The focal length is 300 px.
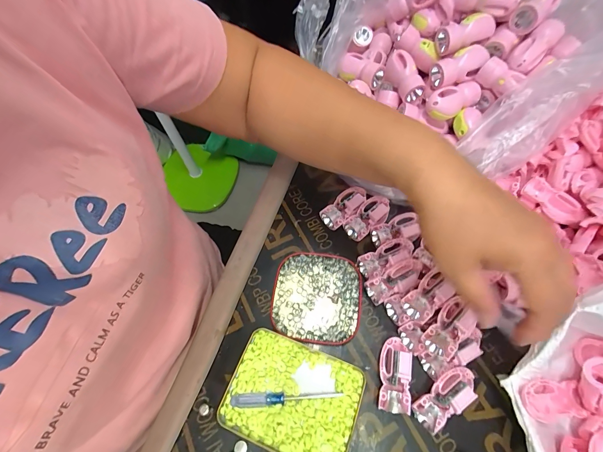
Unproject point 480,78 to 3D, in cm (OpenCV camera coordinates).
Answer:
(21.4, -17.6, 35.3)

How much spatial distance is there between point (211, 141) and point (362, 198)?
0.868 metres

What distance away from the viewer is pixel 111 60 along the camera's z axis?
209 millimetres

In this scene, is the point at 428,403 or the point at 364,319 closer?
the point at 428,403

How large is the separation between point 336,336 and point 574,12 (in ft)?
1.496

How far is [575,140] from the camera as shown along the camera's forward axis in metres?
0.380

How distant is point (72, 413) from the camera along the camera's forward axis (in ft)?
0.619

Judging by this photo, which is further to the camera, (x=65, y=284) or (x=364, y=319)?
(x=364, y=319)

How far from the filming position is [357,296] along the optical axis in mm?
343

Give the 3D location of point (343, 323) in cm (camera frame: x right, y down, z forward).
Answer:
(4.7, 10.9, 33.3)

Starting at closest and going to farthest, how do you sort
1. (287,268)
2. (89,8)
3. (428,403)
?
(89,8) < (428,403) < (287,268)

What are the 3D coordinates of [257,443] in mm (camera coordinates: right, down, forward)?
(-41, 205, 278)

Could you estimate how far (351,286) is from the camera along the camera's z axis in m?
0.348

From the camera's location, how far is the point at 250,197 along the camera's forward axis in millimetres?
1317

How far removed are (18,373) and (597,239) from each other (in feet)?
1.740

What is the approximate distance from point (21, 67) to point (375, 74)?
13.96 inches

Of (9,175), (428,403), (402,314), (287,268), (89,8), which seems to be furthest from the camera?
(287,268)

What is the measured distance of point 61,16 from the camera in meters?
0.176

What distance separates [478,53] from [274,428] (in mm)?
464

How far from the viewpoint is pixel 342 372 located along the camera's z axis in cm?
30.4

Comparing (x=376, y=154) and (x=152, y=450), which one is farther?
(x=152, y=450)

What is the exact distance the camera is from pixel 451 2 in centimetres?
36.9

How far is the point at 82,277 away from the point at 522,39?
495mm
